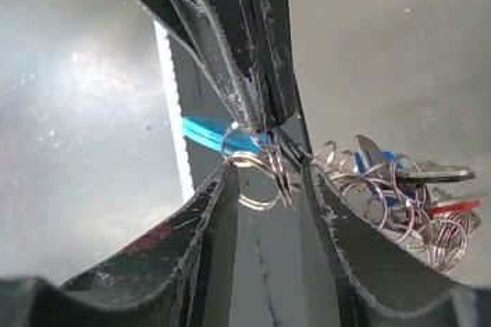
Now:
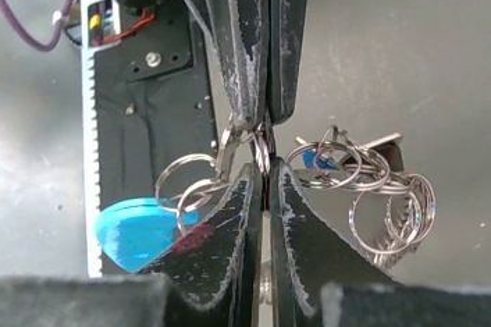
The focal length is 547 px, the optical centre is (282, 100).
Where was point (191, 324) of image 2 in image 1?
on the gripper
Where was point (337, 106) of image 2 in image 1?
out of view
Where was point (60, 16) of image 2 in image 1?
out of view
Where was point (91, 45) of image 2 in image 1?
out of view
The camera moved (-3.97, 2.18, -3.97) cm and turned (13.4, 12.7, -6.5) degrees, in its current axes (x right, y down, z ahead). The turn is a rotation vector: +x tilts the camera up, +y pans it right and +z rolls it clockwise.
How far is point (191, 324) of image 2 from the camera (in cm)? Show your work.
In image 1: it moves with the camera, so can't triangulate
Estimated depth ≈ 4.2 cm
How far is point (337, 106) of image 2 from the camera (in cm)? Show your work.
In image 1: out of view, so can't triangulate
Estimated depth ≈ 46.0 cm
